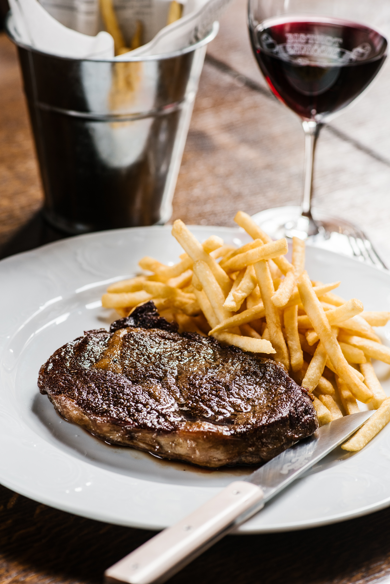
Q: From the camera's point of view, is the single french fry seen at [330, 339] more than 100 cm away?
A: no
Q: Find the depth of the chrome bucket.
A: 62.9 cm
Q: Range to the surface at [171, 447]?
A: 47.2 cm
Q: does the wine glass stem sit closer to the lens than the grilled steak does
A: no
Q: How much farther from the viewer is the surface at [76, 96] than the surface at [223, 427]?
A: 13.9 cm
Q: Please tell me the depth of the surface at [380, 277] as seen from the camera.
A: 59.4 cm
